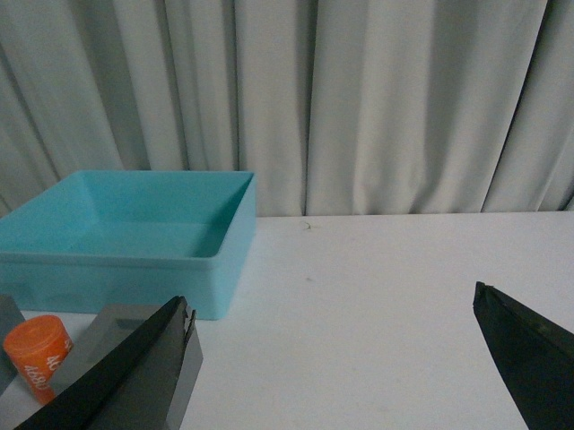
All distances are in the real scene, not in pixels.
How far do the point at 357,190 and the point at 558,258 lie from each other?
0.325 m

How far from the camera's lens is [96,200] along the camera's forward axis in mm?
644

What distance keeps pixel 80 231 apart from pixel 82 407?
0.646 meters

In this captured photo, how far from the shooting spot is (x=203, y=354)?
1.333ft

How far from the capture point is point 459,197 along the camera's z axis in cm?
64.3

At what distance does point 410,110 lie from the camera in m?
0.557

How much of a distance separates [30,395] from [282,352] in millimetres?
265

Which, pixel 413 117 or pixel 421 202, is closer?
pixel 413 117

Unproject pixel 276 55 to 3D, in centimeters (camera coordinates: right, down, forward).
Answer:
(-1.6, -23.8, 51.4)

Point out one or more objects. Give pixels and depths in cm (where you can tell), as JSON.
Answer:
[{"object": "cube", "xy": [104, 323], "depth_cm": 33.9}, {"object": "cylinder", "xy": [39, 357], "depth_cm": 32.2}, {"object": "box", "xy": [125, 272]}]

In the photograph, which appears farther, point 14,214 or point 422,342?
point 14,214

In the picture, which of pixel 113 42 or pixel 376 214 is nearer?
pixel 113 42

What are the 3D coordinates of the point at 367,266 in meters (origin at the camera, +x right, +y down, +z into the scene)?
(0.119, 0.071, 0.537)

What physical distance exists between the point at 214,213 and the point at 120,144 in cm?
19.9

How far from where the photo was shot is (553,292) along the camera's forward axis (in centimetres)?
47.9

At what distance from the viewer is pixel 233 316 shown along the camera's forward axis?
1.494 ft

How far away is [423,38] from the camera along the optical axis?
1.642 ft

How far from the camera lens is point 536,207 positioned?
25.40 inches
